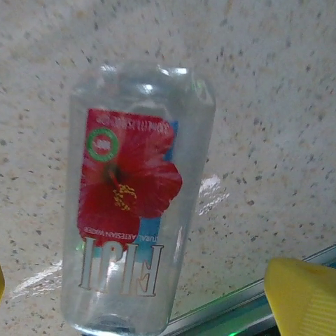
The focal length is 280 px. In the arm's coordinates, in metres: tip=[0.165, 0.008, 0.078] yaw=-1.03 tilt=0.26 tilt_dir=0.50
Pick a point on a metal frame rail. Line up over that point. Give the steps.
Metal frame rail: pixel (231, 300)
Spot straight below the gripper: (132, 248)
Offset right in the picture ≈ 0.067 m
Offset up in the picture ≈ -0.069 m
Picture right, in the arm's axes = (cos(yaw), sin(yaw)) = (cos(-1.03), sin(-1.03)) = (0.515, -0.857)
Picture up, in the arm's axes = (-sin(yaw), cos(yaw)) = (0.857, 0.515)
Move = offset right × picture right + offset up × picture up = 0.067 × (0.515, -0.857) + (-0.069) × (0.857, 0.515) = (-0.025, -0.093) m
Target = tip + move = (0.165, 0.008) + (-0.025, -0.093) = (0.140, -0.085) m
Distance to move = √((-0.025)² + (-0.093)²) = 0.096 m
Lined up to begin with (within 0.02 m)? 0.096 ≥ 0.02, so no
